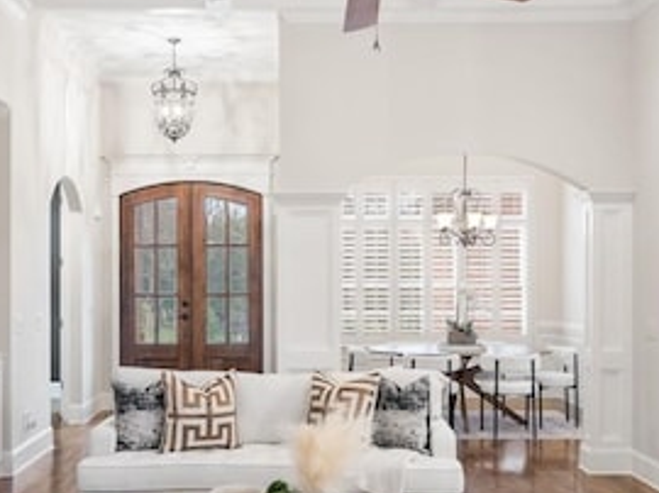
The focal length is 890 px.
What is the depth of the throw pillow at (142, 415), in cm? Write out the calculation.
Edge pixels: (136, 385), (136, 451)
Real size ≈ 35.8 cm
Size in pixels = 451 - 385 = 66 px
Distance = focal length * real size / size in pixels = 890 * 35.8 / 66 = 482.8 cm
